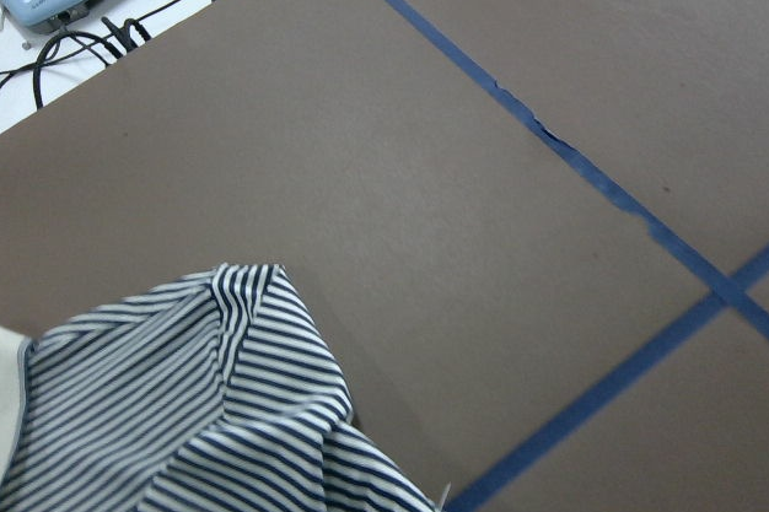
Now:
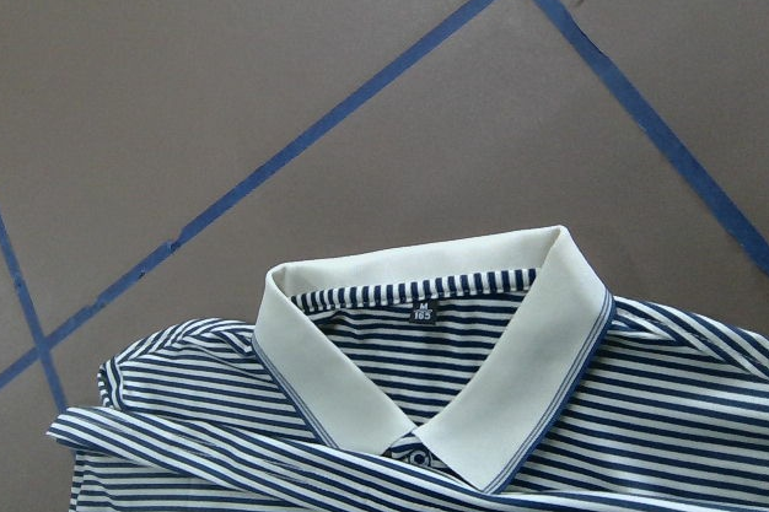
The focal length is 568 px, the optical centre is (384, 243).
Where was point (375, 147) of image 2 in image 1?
[578, 509]
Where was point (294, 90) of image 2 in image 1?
[442, 415]
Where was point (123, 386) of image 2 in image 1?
out of view
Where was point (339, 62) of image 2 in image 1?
[504, 381]
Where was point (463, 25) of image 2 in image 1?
[667, 348]
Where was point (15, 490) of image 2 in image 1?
out of view
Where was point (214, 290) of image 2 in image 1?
out of view
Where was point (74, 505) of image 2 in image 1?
out of view
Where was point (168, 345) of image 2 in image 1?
out of view
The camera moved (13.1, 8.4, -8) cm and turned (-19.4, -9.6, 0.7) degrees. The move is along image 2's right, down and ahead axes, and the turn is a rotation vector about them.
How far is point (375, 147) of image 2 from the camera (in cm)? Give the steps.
Match in image 1: (578, 509)
Lens distortion: small
With the camera's turn undone = (578, 509) rotated by (19.4, 9.6, -0.7) degrees = (670, 307)
Disparity in x = 670 - 375 = 295 px
Pixels from centre = 670 - 384 = 286 px
Depth = (focal length * move right - pixels from centre * move ahead) / disparity = (568 * 13.1 - 286 * (-8)) / 295 = (7440.8 - (-2288)) / 295 = 9728.8 / 295 = 33.0 cm
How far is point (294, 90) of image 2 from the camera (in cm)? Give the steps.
Match in image 1: (442, 415)
Lens distortion: small
With the camera's turn undone = (442, 415) rotated by (19.4, 9.6, -0.7) degrees = (538, 218)
Disparity in x = 538 - 294 = 244 px
Pixels from centre = 538 - 384 = 154 px
Depth = (focal length * move right - pixels from centre * move ahead) / disparity = (568 * 13.1 - 154 * (-8)) / 244 = (7440.8 - (-1232)) / 244 = 8672.8 / 244 = 35.5 cm
